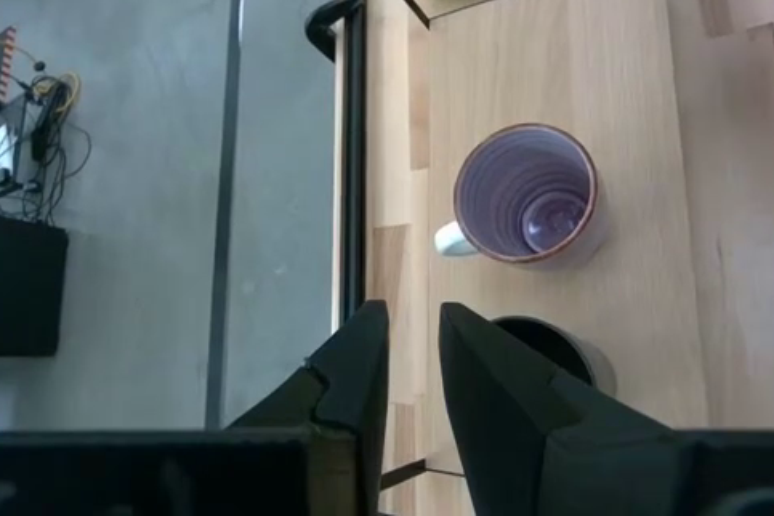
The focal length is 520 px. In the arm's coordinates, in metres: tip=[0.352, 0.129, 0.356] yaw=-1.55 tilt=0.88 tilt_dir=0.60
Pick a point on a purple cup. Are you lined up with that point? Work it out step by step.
Purple cup: pixel (526, 194)
Going straight down, the gripper lands at: (643, 394)
Gap right in the image ~ -0.045 m
Gap up in the image ~ 0.140 m
Image right, in the arm's axes = (cos(yaw), sin(yaw)) = (cos(-1.55), sin(-1.55)) = (0.021, -1.000)
Image up, in the arm's axes = (-sin(yaw), cos(yaw)) = (1.000, 0.021)
Move = gap right * image right + gap up * image up = -0.045 * (0.021, -1.000) + 0.140 * (1.000, 0.021) = (0.139, 0.048) m
New position = tip + move = (0.352, 0.129) + (0.139, 0.048) = (0.491, 0.177) m
Length of the move = sqrt(0.139**2 + 0.048**2) = 0.147 m
Lined up (within 0.02 m)? 0.147 >= 0.02, so no
